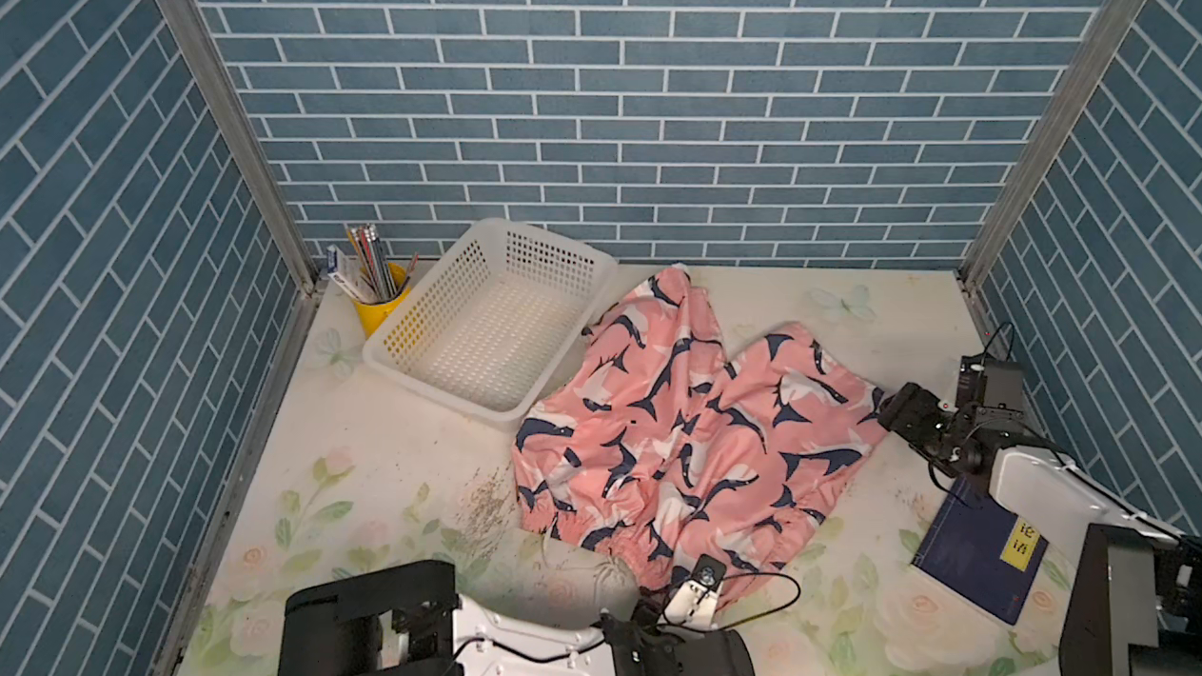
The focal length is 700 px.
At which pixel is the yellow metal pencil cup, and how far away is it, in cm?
(370, 314), 106.4 cm
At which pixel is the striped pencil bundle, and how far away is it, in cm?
(382, 281), 106.9 cm
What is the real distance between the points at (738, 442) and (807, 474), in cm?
10.1
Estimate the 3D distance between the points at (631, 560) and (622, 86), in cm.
64.0
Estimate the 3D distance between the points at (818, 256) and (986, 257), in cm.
29.4
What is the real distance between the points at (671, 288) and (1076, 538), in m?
0.67
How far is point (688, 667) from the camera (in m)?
0.62
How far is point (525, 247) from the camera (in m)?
1.16
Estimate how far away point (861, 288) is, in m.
1.23
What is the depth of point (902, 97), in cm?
100.4
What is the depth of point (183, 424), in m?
0.92
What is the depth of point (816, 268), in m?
1.26
